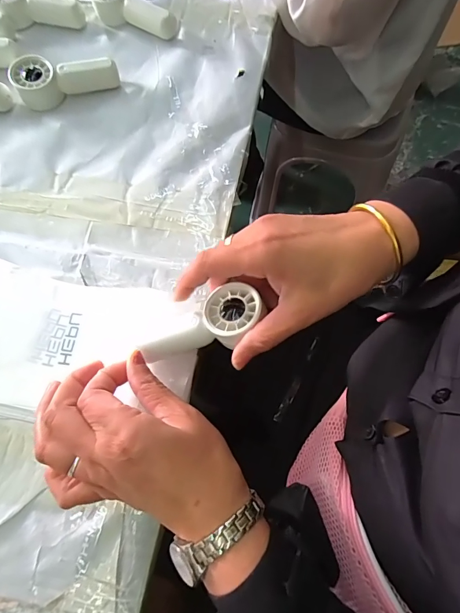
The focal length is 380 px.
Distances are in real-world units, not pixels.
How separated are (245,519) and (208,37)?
0.52 meters

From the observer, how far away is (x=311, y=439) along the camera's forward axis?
369 mm

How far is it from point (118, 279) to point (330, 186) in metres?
1.05

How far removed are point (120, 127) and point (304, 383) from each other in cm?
36.1

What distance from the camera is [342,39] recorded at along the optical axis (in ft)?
1.56

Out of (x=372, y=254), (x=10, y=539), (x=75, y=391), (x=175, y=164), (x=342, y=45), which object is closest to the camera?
(x=372, y=254)

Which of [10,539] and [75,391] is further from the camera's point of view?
[10,539]

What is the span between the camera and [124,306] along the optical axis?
347mm

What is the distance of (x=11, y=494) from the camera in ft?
1.03

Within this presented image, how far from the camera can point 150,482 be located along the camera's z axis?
23.7 centimetres

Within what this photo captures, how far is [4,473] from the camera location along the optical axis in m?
0.32

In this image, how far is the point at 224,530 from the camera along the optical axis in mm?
236

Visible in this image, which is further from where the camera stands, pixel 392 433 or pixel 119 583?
pixel 119 583

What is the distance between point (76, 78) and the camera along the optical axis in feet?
1.39

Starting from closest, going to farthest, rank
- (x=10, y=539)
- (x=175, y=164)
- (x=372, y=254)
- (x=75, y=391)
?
1. (x=372, y=254)
2. (x=75, y=391)
3. (x=10, y=539)
4. (x=175, y=164)

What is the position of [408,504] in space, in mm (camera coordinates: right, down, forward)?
(119, 131, 253)

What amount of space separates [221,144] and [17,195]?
0.726 feet

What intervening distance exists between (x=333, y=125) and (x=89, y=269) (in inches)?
19.96

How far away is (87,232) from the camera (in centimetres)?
38.4

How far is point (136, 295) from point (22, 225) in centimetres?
15.1

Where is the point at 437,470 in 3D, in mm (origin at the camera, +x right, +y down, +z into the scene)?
(110, 87, 200)

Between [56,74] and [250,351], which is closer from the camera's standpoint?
[250,351]

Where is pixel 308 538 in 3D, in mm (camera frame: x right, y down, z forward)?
(57, 166, 277)
